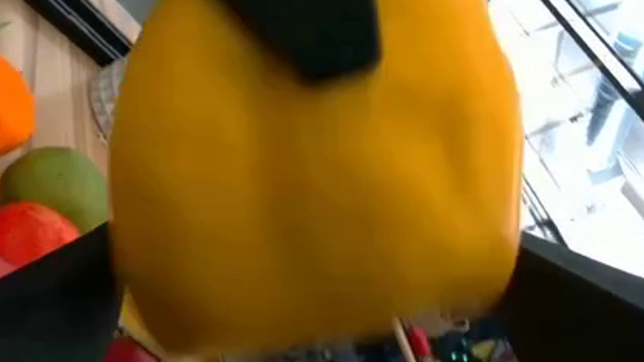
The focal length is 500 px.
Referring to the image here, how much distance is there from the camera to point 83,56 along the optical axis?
54.6cm

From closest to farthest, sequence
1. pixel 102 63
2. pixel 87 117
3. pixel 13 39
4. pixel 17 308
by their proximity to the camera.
1. pixel 17 308
2. pixel 13 39
3. pixel 87 117
4. pixel 102 63

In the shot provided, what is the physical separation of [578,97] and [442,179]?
458.0cm

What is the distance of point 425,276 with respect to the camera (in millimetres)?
76

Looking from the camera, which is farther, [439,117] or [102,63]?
[102,63]

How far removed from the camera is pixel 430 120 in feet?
0.25

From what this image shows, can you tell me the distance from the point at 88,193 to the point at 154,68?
297mm

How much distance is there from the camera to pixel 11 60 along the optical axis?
16.22 inches

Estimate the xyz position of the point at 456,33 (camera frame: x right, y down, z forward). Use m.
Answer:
(0.020, -0.022, 0.076)

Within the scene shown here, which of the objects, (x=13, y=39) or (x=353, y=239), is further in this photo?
(x=13, y=39)

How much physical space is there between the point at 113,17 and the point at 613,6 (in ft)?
14.03

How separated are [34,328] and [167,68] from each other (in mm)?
41

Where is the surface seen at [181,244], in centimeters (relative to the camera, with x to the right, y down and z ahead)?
(-2.1, 0.9, 7.3)

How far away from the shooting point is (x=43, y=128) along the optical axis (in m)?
0.42

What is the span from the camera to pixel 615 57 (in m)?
4.03

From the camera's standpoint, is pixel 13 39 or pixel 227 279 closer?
pixel 227 279

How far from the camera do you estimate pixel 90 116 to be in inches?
19.97

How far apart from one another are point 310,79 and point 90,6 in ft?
1.95

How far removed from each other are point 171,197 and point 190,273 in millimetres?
12

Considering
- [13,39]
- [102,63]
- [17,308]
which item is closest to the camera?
[17,308]

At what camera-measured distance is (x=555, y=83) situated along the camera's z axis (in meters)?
4.22

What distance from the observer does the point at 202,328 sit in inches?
3.02

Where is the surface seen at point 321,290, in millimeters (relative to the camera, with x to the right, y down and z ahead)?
(0, 16, 76)
